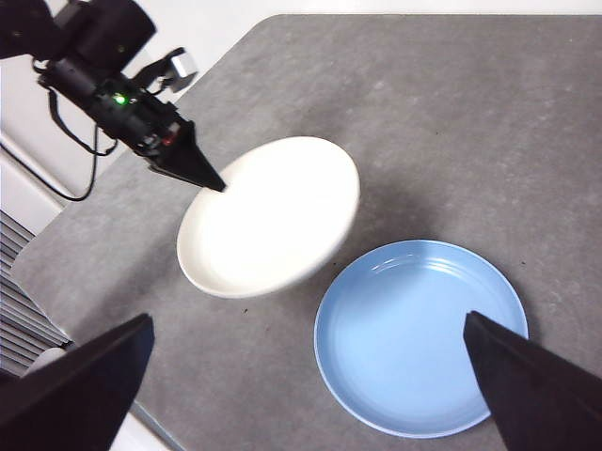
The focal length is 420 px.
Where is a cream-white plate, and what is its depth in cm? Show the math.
Location: (274, 216)
Edges: (194, 284), (346, 154)
Apparent span = sqrt((346 - 194)^2 + (284 - 154)^2) = 200 px
True span ≈ 19.0 cm
Distance = focal length * true span / apparent span = 420 * 19.0 / 200 = 39.9 cm
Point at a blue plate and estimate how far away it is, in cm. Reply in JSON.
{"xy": [420, 336], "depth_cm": 41.7}
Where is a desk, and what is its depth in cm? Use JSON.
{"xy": [451, 113], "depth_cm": 59.5}
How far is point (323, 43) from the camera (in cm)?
82.7
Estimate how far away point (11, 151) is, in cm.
124.0
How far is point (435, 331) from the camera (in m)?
0.416
